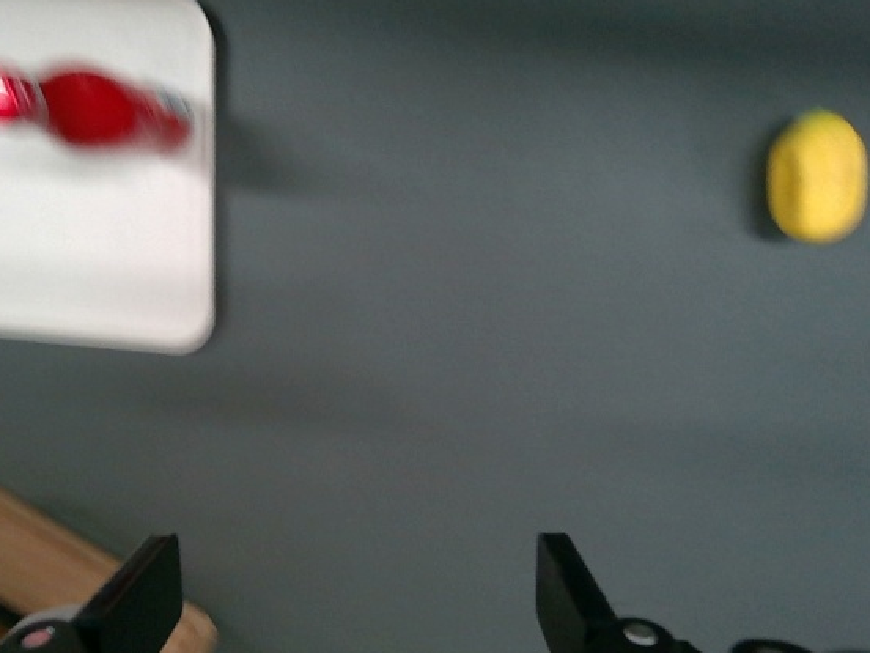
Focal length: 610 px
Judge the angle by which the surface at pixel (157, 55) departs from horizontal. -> 1 degree
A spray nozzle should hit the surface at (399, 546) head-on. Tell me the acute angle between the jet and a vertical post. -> 0 degrees
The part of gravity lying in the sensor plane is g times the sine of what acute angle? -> 14 degrees
